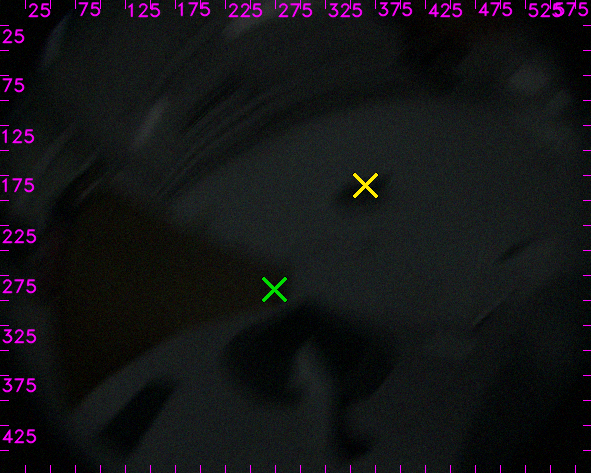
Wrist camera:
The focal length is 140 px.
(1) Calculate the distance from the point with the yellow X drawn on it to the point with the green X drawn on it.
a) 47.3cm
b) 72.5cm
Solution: b
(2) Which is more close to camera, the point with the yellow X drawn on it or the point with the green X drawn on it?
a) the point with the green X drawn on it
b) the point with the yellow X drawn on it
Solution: a
